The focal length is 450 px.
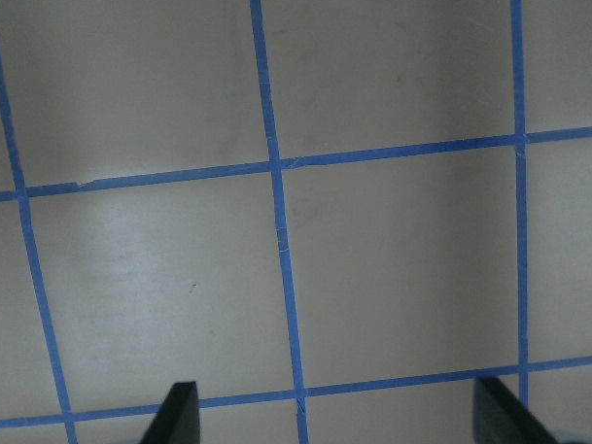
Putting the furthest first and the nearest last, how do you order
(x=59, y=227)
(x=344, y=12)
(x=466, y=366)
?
(x=466, y=366)
(x=59, y=227)
(x=344, y=12)

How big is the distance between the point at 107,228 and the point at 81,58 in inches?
6.33

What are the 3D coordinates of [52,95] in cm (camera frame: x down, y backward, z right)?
(-11.8, -42.5, -22.9)

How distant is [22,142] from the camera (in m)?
0.43

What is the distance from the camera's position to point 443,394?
1.580ft

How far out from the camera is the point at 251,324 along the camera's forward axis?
1.527ft

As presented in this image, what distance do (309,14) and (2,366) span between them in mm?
469

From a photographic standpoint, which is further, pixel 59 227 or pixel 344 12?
pixel 59 227

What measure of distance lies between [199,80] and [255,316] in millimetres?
238

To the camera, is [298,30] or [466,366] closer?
[298,30]

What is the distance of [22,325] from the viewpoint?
0.46m

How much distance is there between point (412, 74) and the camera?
16.88 inches

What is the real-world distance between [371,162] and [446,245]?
0.11m

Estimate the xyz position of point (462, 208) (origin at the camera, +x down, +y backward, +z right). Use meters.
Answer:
(-0.014, -0.450, 0.166)

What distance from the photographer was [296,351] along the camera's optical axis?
471 mm

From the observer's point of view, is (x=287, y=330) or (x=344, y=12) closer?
(x=344, y=12)

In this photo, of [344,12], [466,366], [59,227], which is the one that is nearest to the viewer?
[344,12]

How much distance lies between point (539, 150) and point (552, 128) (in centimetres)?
2.4

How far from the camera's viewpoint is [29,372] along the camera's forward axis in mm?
469

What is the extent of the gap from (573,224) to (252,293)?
0.33 m

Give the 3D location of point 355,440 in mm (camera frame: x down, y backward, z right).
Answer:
(238, -489, 64)

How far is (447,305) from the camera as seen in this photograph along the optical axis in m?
0.47

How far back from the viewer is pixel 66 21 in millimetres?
415
